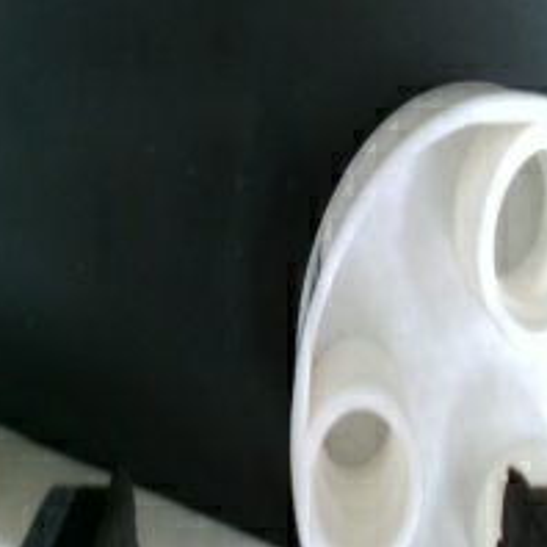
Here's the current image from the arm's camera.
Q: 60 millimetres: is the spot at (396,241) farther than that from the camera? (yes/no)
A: yes
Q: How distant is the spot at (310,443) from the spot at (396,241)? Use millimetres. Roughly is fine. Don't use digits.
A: forty-two millimetres
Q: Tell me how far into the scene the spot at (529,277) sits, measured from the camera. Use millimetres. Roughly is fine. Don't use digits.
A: one hundred twenty-seven millimetres
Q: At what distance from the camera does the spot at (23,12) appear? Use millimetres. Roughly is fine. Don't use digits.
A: one hundred thirty-two millimetres
